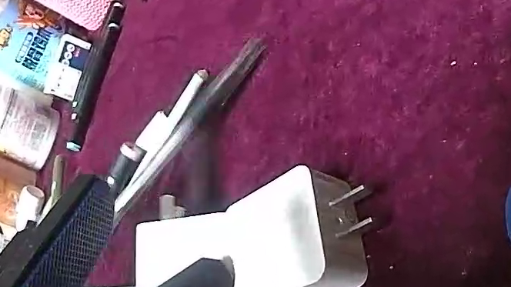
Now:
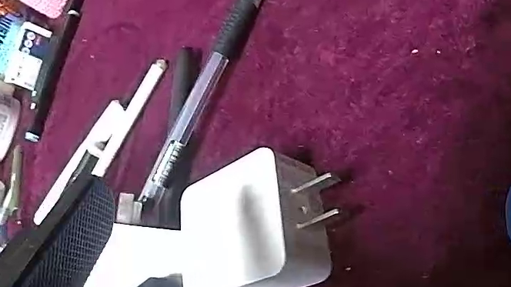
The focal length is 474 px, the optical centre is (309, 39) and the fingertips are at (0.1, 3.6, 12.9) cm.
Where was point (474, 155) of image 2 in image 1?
[507, 160]
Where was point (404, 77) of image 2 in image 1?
[443, 88]
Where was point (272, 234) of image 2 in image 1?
[314, 243]
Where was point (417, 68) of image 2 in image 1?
[455, 79]
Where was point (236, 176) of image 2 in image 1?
[284, 183]
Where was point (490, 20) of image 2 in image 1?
out of view
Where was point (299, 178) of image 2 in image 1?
[335, 192]
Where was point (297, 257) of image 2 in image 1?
[335, 264]
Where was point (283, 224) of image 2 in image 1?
[321, 235]
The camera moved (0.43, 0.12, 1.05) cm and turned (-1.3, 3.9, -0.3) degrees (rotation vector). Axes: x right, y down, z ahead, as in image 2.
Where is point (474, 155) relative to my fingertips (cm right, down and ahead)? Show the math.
Same point in image 1: (507, 160)
Lens distortion: too large to triangulate
Depth by eye ≈ 12.7 cm
Right of the camera ≈ 4.7 cm
Down from the camera ≈ 3.3 cm
From the fingertips = (right, down, depth) − fingertips = (4.7, 3.3, 12.7) − (0.1, 3.6, 12.9) = (4.6, -0.3, -0.2) cm
Between the fingers? maybe
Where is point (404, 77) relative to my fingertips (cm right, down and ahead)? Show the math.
Same point in image 1: (443, 88)
Lens distortion: small
Corrected for the turn = (443, 88) rotated by (1.3, -3.9, 0.3) degrees = (408, 77)
Shift in x = 408 − 404 = 4 px, too small to triangulate
Depth by eye ≈ 15.8 cm
Right of the camera = (x − centre x) × depth ÷ focal length = (404 − 309) × 15.8 ÷ 474 = 3.2 cm
Down from the camera = (y − centre y) × depth ÷ focal length = (77 − 39) × 15.8 ÷ 474 = 1.3 cm
From the fingertips = (right, down, depth) − fingertips = (3.2, 1.3, 15.8) − (0.1, 3.6, 12.9) = (3.1, -2.3, 2.9) cm
Between the fingers? no
